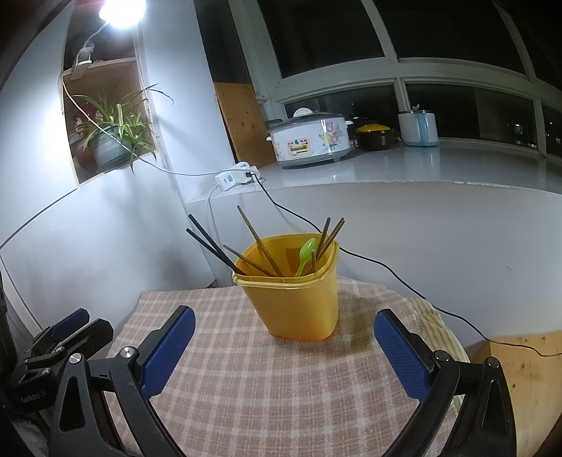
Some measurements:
Operator: How far into the scene is point 337,386, counting from the camera?
Robot: 9.2 inches.
Operator: Please tell me the depth of point 372,346 as seen from the camera.
Robot: 10.6 inches.
Operator: What's the as-the-crow-flies distance from point 121,264 to point 372,346?
Robot: 25.0 inches.
Operator: Give me the direct distance from point 266,353 to point 337,386.
Robot: 5.1 inches.
Operator: Who is nearer to the camera, point 281,121 or point 266,353?
Robot: Point 266,353.
Operator: Which of these is closer to the viewer: point 409,124 or point 418,280?
Robot: Point 418,280.
Operator: Can you tell how far point 121,264 is from the camera?
Robot: 19.3 inches.
